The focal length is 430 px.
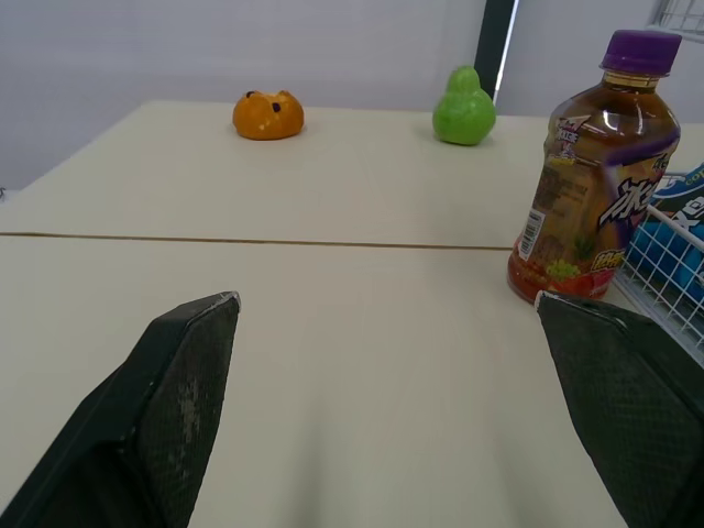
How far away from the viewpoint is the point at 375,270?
0.963 ft

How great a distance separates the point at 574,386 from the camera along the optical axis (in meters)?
0.09

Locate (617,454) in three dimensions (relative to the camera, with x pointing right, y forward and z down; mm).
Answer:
(45, 74, 32)

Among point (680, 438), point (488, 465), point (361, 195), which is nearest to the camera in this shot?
point (680, 438)

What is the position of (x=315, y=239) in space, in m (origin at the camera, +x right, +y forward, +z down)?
(-0.028, 0.322, -0.020)

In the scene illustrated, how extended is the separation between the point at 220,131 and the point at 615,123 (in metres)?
0.45

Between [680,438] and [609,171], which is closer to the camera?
[680,438]

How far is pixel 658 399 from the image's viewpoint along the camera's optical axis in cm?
6.4

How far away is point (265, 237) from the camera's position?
0.32 meters

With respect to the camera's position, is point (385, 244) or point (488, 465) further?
point (385, 244)

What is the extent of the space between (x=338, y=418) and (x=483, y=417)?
6.6cm

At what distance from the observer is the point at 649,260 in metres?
0.27

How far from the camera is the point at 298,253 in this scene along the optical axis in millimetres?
305

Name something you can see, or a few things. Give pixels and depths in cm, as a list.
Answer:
- purple-capped bottle (584, 175): 22.0 cm

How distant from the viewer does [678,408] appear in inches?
2.38

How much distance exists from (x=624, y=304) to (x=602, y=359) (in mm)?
229

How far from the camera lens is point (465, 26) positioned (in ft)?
2.36

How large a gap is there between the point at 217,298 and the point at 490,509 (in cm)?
13.5
